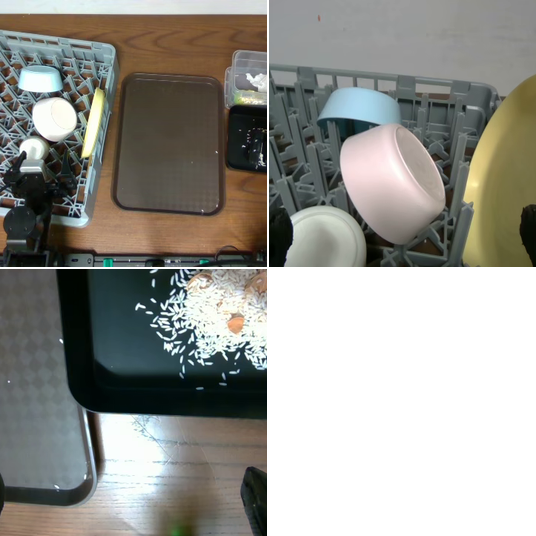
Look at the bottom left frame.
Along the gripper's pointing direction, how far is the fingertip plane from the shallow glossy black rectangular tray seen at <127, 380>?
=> About 14.1 centimeters.
